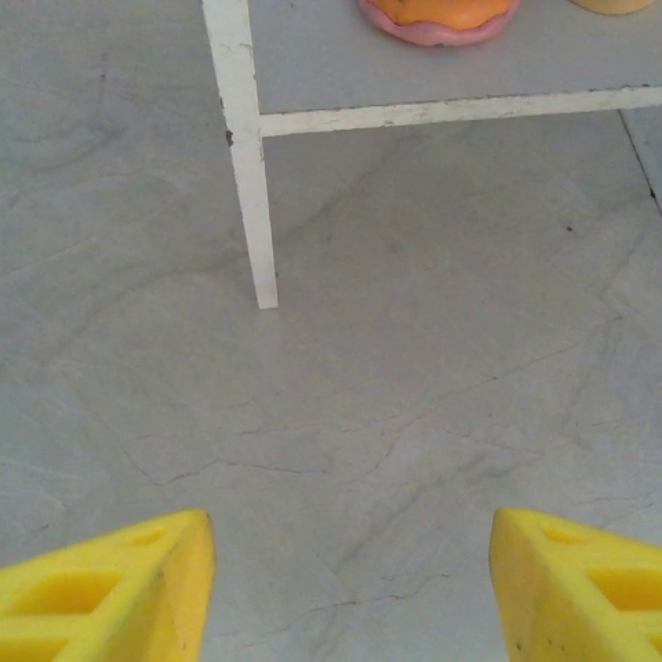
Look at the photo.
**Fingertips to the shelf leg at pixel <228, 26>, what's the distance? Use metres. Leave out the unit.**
0.131

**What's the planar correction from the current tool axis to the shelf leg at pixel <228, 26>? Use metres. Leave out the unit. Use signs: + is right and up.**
-0.032, 0.083

